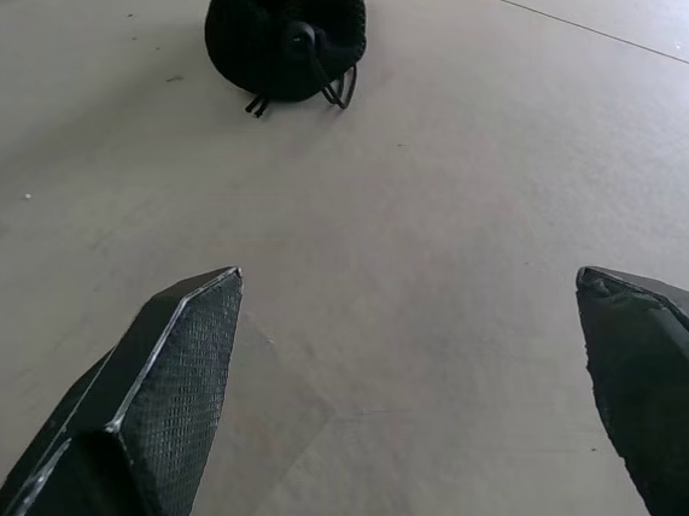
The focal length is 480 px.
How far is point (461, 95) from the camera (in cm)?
23.5
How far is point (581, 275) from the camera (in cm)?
10.0
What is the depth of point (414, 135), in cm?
21.4
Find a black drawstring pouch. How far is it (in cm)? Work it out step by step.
Location: (286, 13)
Endpoints: (205, 30), (365, 30)
Span in pixels = 365 − 205 = 160 px
Physical span ≈ 7.3 cm
Distance from the camera = focal length × physical span ÷ span in pixels = 480 × 7.3 ÷ 160 = 21.9 cm
